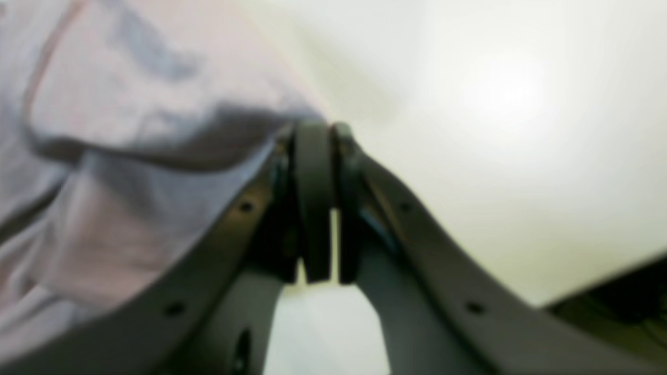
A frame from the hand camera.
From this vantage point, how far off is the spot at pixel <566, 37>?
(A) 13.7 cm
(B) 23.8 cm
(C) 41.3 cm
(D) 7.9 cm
B

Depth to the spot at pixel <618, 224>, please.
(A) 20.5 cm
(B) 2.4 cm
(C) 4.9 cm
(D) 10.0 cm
A

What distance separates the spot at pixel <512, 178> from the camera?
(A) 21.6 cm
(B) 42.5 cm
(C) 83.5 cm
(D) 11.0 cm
A

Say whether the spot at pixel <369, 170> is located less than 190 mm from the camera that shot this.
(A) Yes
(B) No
A

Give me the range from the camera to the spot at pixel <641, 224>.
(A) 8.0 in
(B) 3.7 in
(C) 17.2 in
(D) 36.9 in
A

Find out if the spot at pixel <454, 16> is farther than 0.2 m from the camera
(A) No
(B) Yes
B

